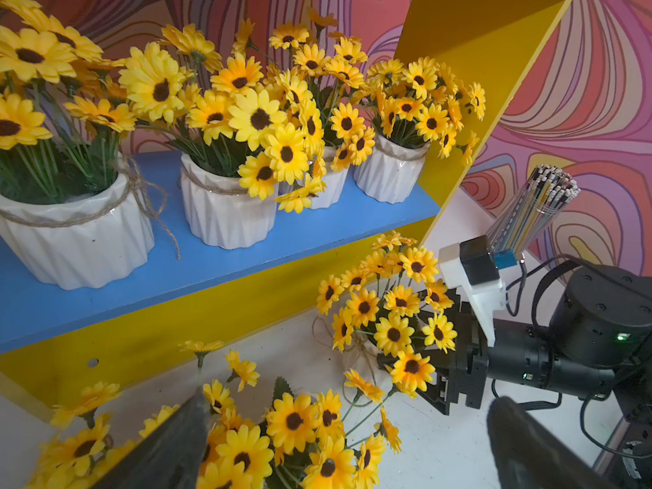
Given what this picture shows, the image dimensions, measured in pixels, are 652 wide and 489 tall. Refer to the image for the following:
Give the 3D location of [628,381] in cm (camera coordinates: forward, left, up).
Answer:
(23.8, -26.3, -11.2)

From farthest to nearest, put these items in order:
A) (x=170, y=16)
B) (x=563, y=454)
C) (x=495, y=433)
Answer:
(x=170, y=16), (x=495, y=433), (x=563, y=454)

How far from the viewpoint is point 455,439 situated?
0.367m

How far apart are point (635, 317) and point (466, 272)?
0.388 feet

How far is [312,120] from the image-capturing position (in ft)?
0.785

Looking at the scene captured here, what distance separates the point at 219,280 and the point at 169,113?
0.148 meters

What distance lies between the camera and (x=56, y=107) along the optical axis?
0.636 feet

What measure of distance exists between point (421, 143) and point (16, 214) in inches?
14.61

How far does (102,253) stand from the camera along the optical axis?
236mm

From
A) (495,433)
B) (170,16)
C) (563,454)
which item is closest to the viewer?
(563,454)

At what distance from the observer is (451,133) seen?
33.5 centimetres

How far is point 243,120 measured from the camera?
214 mm

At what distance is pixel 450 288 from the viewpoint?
0.273 meters

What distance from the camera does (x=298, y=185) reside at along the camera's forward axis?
0.236m

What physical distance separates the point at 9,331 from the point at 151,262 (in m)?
0.096

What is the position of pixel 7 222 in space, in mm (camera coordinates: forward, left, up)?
(206, 205, 13)

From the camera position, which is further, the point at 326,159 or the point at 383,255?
the point at 326,159

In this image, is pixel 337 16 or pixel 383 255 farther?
pixel 337 16

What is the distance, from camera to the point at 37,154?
0.195 m

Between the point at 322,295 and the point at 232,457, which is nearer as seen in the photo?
the point at 232,457

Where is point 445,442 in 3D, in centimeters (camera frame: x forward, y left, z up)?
(36.4, -15.3, -23.5)

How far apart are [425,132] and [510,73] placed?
0.370ft

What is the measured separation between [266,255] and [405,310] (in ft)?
0.497
